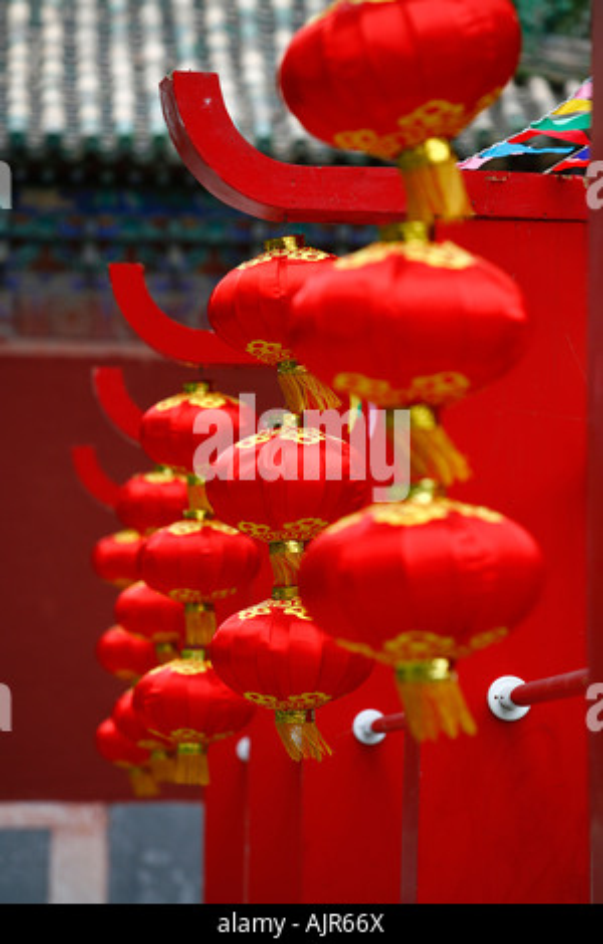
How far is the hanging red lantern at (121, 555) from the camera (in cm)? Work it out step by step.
Edge pixels: (121, 530), (121, 588)
True size ≈ 25.1 cm
Size in the image = 588 - 530 = 58 px
Focal length ≈ 3230 px
Distance = focal length · true size / size in the image = 3230 · 25.1 / 58 = 1397.8 cm
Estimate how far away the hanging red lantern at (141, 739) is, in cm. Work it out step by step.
Edge pixels: (118, 698), (172, 780)
True size ≈ 38.3 cm
Size in the image = √((172 - 118)² + (780 - 698)²) = 98 px
Distance = focal length · true size / size in the image = 3230 · 38.3 / 98 = 1262.3 cm
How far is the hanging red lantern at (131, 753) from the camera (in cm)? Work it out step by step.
Edge pixels: (99, 724), (158, 794)
True size ≈ 40.4 cm
Size in the image = √((158 - 99)² + (794 - 724)²) = 92 px
Distance = focal length · true size / size in the image = 3230 · 40.4 / 92 = 1418.4 cm
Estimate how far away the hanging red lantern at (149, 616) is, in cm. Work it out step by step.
Edge pixels: (121, 591), (182, 645)
True size ≈ 31.3 cm
Size in the image = √((182 - 121)² + (645 - 591)²) = 81 px
Distance = focal length · true size / size in the image = 3230 · 31.3 / 81 = 1248.1 cm
